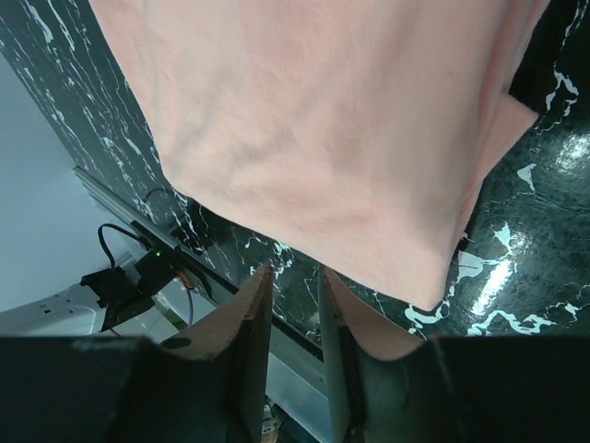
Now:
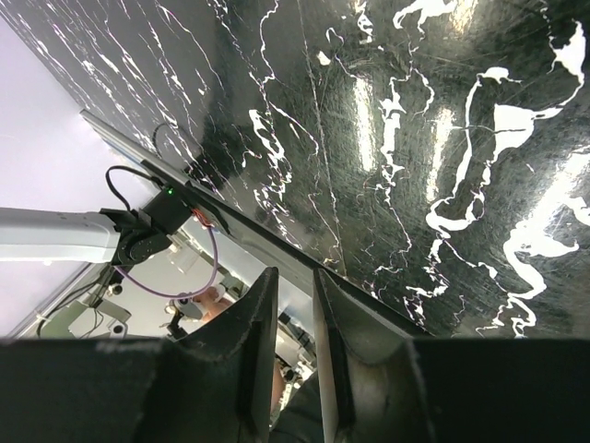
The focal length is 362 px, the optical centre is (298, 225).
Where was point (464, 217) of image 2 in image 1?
[434, 315]
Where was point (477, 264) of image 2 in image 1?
hidden
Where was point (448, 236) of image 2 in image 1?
[421, 327]
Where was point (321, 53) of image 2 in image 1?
hidden
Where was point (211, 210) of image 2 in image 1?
[197, 275]
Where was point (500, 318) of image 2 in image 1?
hidden
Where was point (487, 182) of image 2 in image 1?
[452, 294]
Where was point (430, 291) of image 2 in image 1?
hidden
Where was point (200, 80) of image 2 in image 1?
hidden
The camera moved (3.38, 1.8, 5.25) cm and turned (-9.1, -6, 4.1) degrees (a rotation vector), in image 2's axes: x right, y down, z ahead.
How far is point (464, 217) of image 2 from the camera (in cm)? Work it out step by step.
Same point in image 1: (434, 315)
Lens distortion: small
Corrected for the turn = (434, 315) rotated by (9.1, 6, -4.1) degrees = (479, 247)
Shift in y = 247 - 217 = 30 px
Pixels from centre = 247 - 225 = 22 px
Depth = (focal length * move down - pixels from centre * move ahead) / shift = (362 * 1.8 - 22 * 5.25) / 30 = (651.6 - 115.5) / 30 = 536.1 / 30 = 17.9 cm
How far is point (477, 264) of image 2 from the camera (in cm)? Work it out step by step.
Same point in image 1: hidden, so can't triangulate
Depth ~ 19.7 cm
